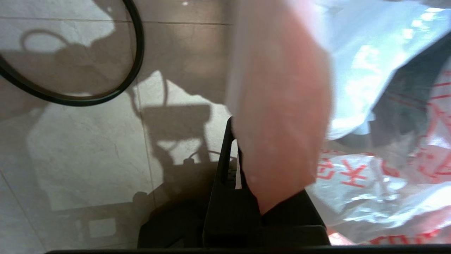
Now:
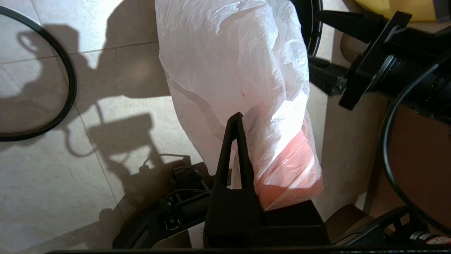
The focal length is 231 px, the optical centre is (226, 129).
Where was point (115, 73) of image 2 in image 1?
[186, 53]
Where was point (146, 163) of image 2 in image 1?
[192, 156]
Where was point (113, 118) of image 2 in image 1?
[171, 102]
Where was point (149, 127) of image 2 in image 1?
[205, 120]
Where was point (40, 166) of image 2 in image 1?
[88, 135]
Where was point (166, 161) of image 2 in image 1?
[214, 159]
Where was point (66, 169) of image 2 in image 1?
[112, 144]
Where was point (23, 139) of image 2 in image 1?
[78, 105]
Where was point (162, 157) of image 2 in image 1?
[211, 154]
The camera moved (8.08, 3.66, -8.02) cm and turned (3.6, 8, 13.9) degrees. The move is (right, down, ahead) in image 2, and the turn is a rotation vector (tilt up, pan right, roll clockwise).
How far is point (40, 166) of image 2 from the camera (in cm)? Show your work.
Match in image 1: (88, 135)
Lens distortion: small
Without the rotation = (88, 135) rotated by (-3.6, -8, -13.9) degrees = (47, 192)
Shift in y = 192 − 166 = 26 px
Pixels from centre = 192 − 129 = 63 px
Depth = (focal length × move down − pixels from centre × move ahead) / shift = (231 × 3.66 − 63 × (-8.02)) / 26 = (845.46 − (-505.26)) / 26 = 1350.72 / 26 = 52.0 cm
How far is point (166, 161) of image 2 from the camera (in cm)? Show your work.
Match in image 1: (214, 159)
Lens distortion: small
Without the rotation = (214, 159) rotated by (-3.6, -8, -13.9) degrees = (191, 180)
Shift in x = 191 − 166 = 25 px
Pixels from centre = 191 − 226 = -35 px
Depth = (focal length × move right − pixels from centre × move ahead) / shift = (231 × 8.08 − (-35) × (-8.02)) / 25 = (1866.48 − 280.7) / 25 = 1585.78 / 25 = 63.4 cm
